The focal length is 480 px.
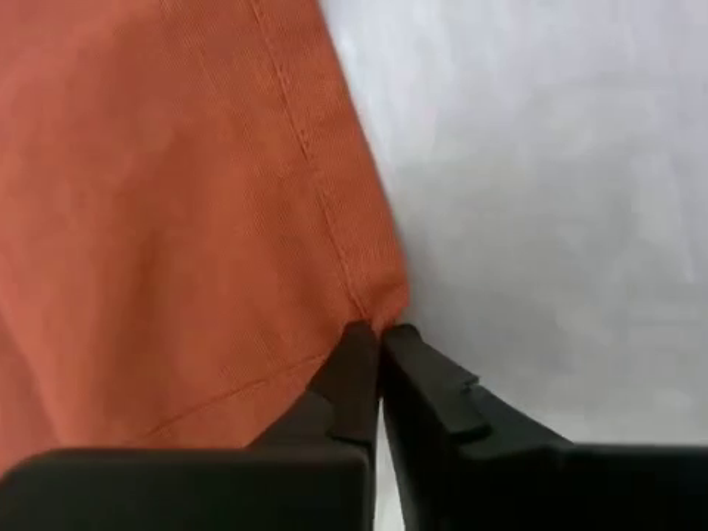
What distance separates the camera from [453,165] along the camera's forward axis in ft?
0.326

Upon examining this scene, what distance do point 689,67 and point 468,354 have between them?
2.67 inches

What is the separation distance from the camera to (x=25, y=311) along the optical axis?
125mm

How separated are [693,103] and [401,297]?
0.065 meters

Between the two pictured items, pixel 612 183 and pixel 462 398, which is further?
pixel 612 183

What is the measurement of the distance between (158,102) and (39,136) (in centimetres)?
3.4

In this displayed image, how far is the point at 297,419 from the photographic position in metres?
0.063

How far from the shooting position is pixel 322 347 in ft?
0.365

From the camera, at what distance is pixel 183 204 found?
0.114 m

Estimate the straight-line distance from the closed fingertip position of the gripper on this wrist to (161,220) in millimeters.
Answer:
60

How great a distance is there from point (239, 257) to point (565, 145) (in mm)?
74

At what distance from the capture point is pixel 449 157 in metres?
0.099

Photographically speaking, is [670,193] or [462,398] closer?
[462,398]

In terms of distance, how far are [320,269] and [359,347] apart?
0.082 feet

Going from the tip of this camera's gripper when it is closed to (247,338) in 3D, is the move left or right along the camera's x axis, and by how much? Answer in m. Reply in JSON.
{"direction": "left", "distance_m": 0.030}

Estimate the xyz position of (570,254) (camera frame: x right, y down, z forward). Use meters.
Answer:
(0.043, -0.002, 0.097)

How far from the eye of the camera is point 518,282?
100mm

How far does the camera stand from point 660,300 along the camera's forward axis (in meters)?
0.095

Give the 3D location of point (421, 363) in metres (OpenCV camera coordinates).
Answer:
(0.012, 0.017, 0.083)

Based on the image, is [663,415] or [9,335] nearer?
[663,415]

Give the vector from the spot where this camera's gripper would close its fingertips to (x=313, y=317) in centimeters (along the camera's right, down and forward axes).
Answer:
(-1.4, -0.8, 0.1)

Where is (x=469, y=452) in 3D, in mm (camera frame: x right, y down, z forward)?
(13, 22, 56)

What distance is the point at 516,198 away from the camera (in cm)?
9.8

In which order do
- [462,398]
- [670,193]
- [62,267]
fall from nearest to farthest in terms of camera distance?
[462,398] < [670,193] < [62,267]

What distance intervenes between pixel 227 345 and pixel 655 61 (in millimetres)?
107

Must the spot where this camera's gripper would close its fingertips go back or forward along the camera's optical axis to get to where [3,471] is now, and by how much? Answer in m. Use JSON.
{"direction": "forward", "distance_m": 0.027}

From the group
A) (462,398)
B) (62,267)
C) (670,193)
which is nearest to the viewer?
(462,398)
